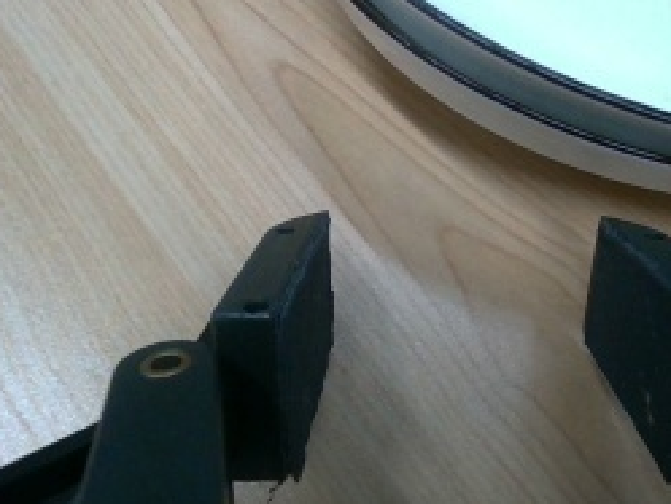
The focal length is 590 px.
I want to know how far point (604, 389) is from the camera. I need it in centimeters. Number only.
10.3
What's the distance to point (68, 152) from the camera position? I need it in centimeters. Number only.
13.1
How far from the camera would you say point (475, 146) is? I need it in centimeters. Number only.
13.1
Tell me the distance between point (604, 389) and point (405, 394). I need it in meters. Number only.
0.037
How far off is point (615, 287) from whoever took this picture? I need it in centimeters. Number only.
8.3
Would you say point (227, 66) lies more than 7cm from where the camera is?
yes
